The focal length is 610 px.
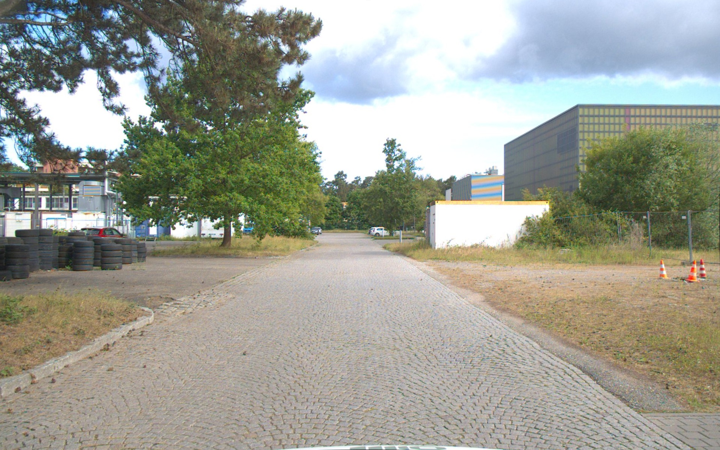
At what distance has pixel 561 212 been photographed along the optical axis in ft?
110

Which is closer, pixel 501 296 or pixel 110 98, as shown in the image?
pixel 110 98

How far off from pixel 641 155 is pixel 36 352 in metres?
31.6

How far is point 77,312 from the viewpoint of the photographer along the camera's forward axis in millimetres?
8868

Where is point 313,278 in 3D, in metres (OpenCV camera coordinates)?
(-1.55, 1.61, 18.00)

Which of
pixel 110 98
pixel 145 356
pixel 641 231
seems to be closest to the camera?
pixel 145 356

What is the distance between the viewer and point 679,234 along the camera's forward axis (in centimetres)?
3125

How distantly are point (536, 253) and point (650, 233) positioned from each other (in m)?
5.10

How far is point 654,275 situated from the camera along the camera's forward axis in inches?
704

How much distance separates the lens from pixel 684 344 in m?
7.76

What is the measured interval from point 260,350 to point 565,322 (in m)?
5.11

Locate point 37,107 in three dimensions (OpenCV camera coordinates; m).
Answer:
(-7.17, -2.37, 13.22)

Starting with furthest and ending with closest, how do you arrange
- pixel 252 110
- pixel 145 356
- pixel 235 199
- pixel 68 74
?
pixel 235 199, pixel 68 74, pixel 252 110, pixel 145 356

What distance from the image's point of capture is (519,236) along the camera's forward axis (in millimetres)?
32273

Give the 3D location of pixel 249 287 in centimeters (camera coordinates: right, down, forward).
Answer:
(-301, 163, 1568)

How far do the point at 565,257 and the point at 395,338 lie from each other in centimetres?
2047

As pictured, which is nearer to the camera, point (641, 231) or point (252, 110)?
point (252, 110)

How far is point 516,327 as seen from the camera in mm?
9312

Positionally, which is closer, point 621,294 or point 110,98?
point 110,98

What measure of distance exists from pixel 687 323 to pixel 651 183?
2342 centimetres

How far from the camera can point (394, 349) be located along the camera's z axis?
7.54 metres

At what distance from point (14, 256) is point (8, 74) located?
705 cm

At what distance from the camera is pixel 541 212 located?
1270 inches
